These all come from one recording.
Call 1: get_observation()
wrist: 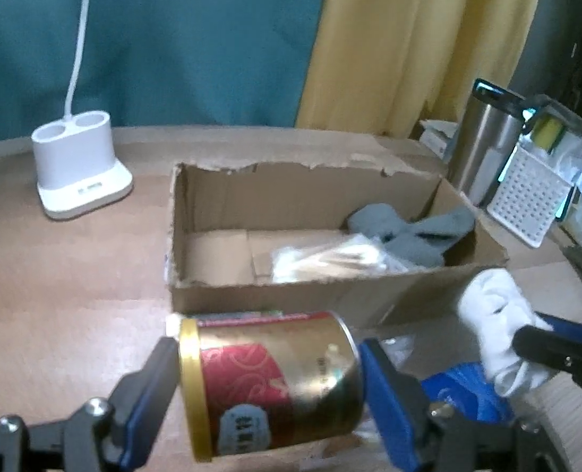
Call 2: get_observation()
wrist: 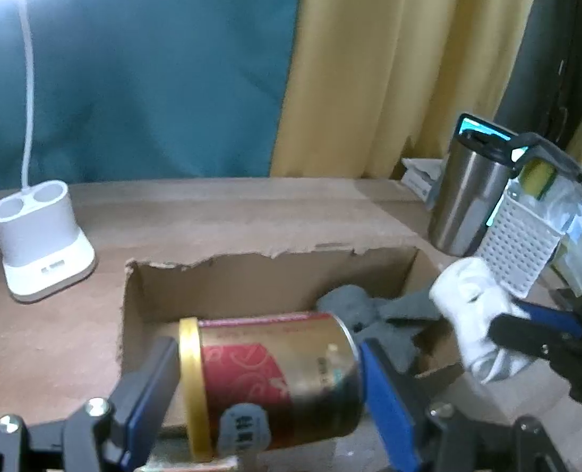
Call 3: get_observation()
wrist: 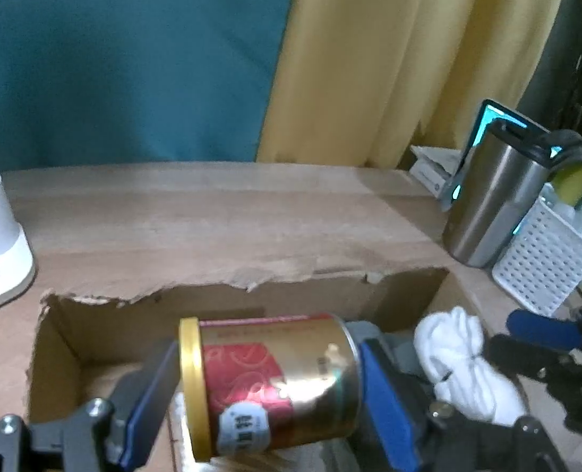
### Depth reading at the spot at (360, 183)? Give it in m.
0.445

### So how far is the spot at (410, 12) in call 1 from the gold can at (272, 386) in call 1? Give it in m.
0.529

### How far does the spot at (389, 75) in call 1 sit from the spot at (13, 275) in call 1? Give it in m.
0.573

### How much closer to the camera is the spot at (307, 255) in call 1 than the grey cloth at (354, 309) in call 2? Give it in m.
0.048

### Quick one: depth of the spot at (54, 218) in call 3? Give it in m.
0.266

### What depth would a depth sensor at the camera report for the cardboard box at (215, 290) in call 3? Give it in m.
0.162

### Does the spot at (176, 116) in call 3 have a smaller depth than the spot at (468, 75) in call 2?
yep

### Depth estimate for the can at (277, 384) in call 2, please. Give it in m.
0.094

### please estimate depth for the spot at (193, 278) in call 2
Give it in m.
0.237

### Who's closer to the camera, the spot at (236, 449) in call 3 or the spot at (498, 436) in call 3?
spot at (498, 436) in call 3

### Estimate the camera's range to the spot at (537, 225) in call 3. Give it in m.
0.274

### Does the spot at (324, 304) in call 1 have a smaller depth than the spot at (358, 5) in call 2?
yep

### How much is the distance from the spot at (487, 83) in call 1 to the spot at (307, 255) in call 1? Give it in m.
0.520

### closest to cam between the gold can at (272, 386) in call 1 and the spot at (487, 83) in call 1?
gold can at (272, 386) in call 1

